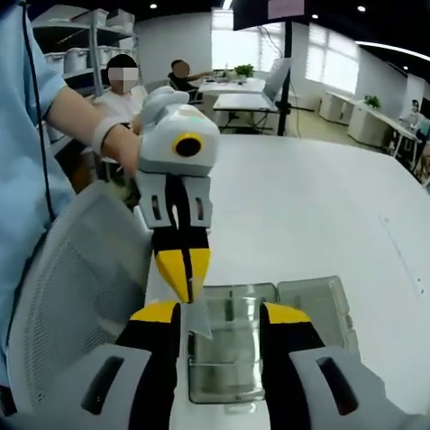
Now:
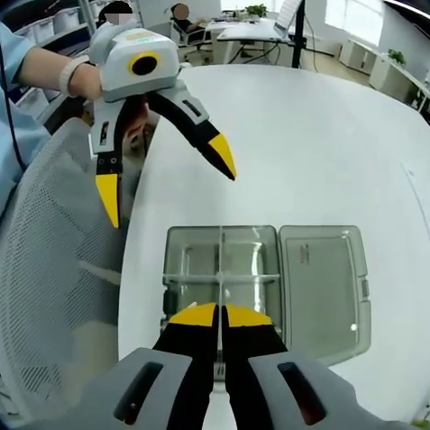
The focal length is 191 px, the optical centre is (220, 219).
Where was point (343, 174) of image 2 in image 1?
[325, 235]
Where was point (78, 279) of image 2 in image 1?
[96, 327]
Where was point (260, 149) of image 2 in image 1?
[256, 219]
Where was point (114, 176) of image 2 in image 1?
moved
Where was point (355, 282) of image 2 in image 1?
[340, 319]
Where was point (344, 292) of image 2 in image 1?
[332, 327]
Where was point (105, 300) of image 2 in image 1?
hidden
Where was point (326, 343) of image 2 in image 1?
hidden
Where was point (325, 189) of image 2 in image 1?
[311, 250]
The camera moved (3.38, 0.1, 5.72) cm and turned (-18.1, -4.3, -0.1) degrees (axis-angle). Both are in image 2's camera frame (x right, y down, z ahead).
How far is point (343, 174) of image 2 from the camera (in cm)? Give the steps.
Match in image 1: (325, 235)
Lens distortion: too large to triangulate
Depth ≈ 27.2 cm
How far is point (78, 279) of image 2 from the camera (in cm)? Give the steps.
Match in image 1: (96, 327)
Lens distortion: too large to triangulate
Depth ≈ 21.7 cm
